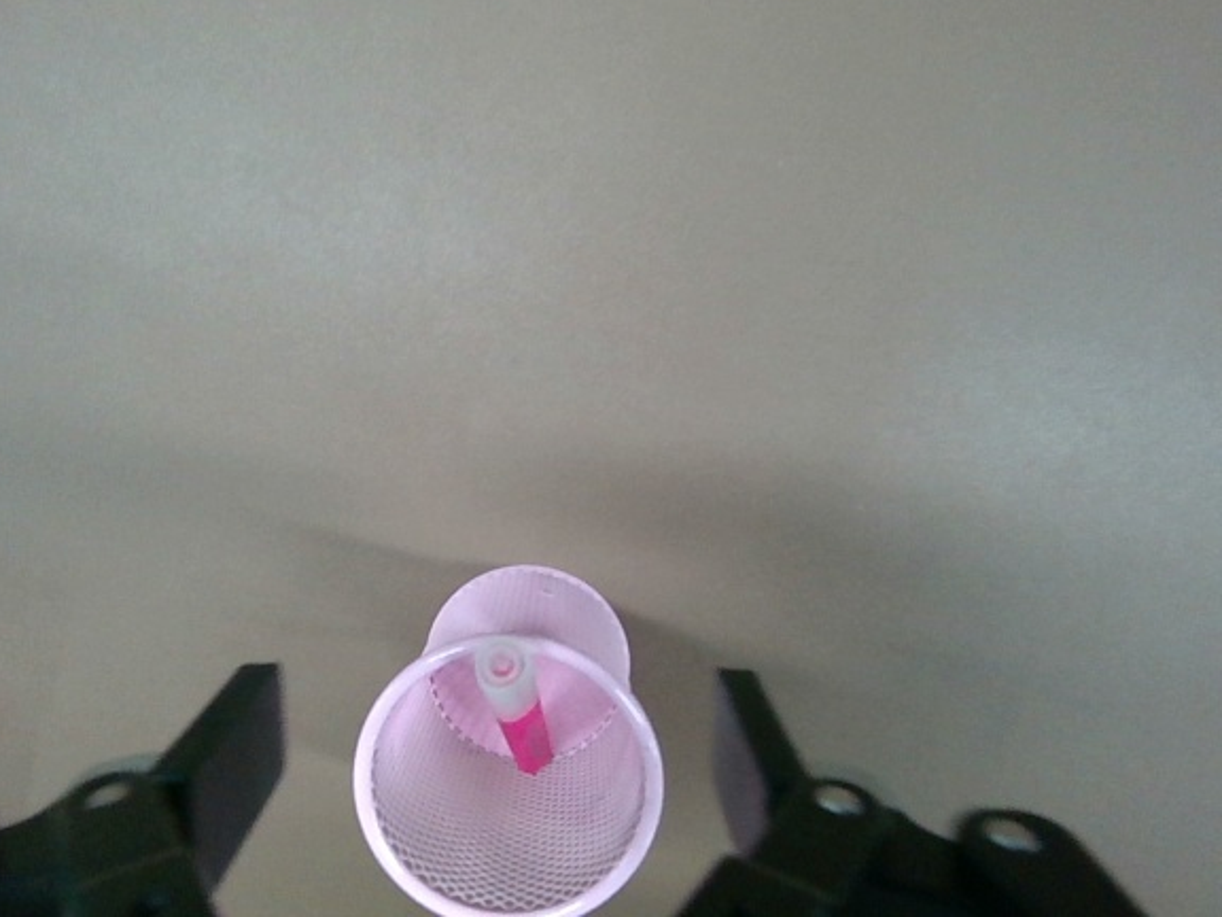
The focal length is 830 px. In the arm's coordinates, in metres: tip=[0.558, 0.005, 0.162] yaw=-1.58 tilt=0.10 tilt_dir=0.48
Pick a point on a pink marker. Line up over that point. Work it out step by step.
Pink marker: at (508, 682)
Spot straight below the gripper: (522, 643)
Error right in the image ≈ -0.002 m
Error up in the image ≈ -0.007 m
Image right, in the arm's axes = (cos(yaw), sin(yaw)) = (cos(-1.58), sin(-1.58)) = (-0.009, -1.000)
Image up, in the arm's axes = (-sin(yaw), cos(yaw)) = (1.000, -0.009)
Move = error right * image right + error up * image up = -0.002 * (-0.009, -1.000) + (-0.007) * (1.000, -0.009) = (-0.007, 0.002) m
New position = tip + move = (0.558, 0.005) + (-0.007, 0.002) = (0.551, 0.007) m
Distance to move = sqrt((-0.007)^2 + 0.002^2) = 0.007 m
Lined up before the move (within 0.02 m)? 0.007 < 0.02, so yes
